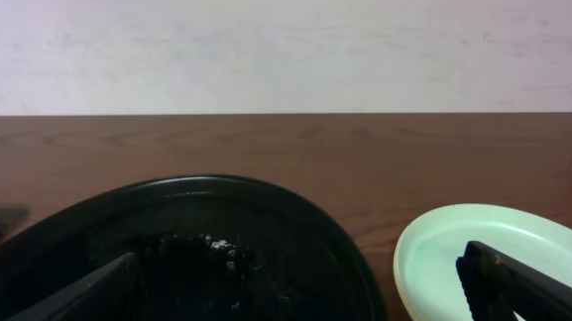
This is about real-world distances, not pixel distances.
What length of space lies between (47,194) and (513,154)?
2.145 feet

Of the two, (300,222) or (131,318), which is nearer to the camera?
(131,318)

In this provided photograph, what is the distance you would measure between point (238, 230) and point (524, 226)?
292 mm

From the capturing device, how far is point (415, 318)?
22.7cm

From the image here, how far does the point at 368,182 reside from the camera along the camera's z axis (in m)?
0.420

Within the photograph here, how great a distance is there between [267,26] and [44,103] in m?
0.463

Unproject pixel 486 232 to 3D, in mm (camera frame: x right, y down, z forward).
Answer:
(203, 73, 319)

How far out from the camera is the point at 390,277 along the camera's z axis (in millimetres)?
291

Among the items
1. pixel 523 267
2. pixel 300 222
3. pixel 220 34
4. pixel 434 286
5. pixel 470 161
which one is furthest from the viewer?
pixel 220 34

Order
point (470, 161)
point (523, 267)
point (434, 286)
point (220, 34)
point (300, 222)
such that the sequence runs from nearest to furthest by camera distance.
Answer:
point (523, 267), point (434, 286), point (300, 222), point (470, 161), point (220, 34)

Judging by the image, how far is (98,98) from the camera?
62.1 cm

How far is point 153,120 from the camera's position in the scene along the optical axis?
613mm

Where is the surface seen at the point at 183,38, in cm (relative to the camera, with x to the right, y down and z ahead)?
(-17.6, -21.2, 55.6)

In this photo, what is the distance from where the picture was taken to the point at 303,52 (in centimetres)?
56.2

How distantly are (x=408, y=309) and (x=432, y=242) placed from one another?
10.0cm

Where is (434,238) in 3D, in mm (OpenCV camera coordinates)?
(147, 77, 313)

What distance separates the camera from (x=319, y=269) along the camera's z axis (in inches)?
11.61

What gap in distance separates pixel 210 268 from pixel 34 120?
556 mm

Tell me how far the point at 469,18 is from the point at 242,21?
0.380m

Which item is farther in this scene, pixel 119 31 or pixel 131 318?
pixel 119 31

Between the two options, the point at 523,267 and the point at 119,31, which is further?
the point at 119,31

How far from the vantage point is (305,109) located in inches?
24.35

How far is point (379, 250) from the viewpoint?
1.054ft
